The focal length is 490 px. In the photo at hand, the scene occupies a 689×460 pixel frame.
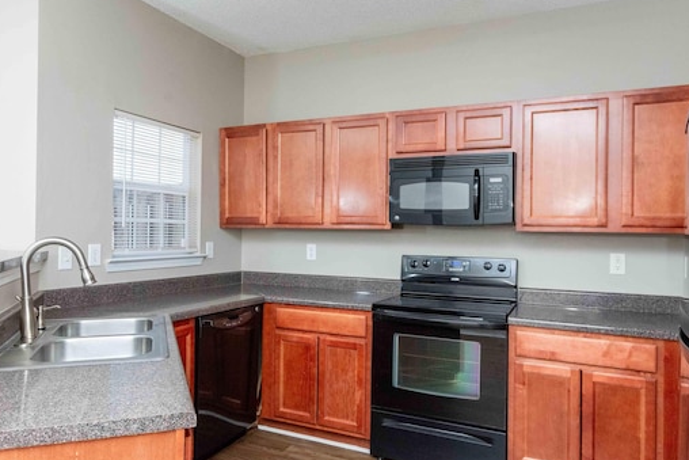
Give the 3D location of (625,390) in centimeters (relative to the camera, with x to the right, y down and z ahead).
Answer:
(131, 75, 234)

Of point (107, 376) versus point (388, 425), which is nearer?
point (107, 376)

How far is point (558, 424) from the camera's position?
244 cm

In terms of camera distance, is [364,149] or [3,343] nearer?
[3,343]

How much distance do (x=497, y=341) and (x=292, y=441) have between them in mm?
1409

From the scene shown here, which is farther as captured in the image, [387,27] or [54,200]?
[387,27]

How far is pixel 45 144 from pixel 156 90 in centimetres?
86

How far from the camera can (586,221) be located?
2664 mm

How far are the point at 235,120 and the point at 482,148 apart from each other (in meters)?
1.92

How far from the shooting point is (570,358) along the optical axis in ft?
7.95

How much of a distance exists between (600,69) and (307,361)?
2.45 meters

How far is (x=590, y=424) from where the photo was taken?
239 centimetres

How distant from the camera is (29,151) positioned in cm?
232

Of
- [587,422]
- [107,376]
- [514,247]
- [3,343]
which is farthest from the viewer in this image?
[514,247]

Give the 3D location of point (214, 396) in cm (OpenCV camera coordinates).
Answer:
(-71, 92, 267)

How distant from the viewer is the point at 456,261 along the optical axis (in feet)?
10.4

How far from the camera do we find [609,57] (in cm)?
289

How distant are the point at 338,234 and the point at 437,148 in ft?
3.26

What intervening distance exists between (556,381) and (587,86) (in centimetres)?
171

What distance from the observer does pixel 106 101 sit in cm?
268

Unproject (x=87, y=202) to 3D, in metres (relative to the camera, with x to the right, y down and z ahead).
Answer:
(-1.39, -0.15, 2.59)

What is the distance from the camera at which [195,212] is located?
3420 millimetres

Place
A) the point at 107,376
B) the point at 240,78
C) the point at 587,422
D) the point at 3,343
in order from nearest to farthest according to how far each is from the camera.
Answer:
the point at 107,376 → the point at 3,343 → the point at 587,422 → the point at 240,78
